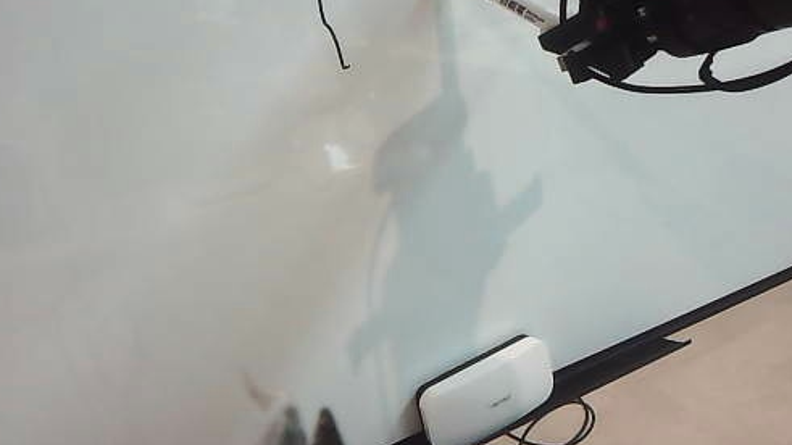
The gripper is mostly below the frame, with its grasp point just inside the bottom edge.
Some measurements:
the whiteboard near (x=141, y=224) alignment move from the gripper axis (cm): 15.4 to the left, 21.3 down
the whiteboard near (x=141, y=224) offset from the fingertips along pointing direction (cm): 34.5
